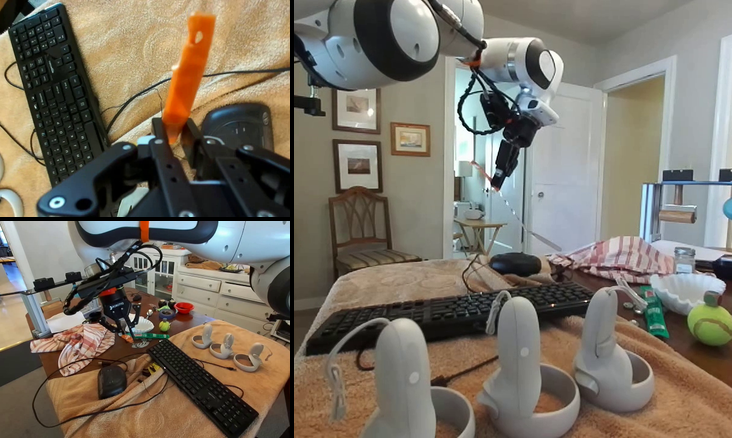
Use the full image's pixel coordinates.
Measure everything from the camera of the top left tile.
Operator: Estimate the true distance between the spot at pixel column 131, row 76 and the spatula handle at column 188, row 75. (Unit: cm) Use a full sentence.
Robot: The distance of the spot at pixel column 131, row 76 from the spatula handle at column 188, row 75 is about 29.4 centimeters.
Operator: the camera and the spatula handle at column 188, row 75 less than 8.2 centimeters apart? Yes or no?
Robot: no
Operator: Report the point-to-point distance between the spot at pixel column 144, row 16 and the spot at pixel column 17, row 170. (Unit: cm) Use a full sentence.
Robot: The estimated distance from the spot at pixel column 17, row 170 to the spot at pixel column 144, row 16 is 41.3 centimeters.
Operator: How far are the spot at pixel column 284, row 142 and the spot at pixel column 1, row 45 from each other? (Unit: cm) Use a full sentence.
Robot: The 3D distance between the spot at pixel column 284, row 142 and the spot at pixel column 1, row 45 comes to 58.6 centimeters.
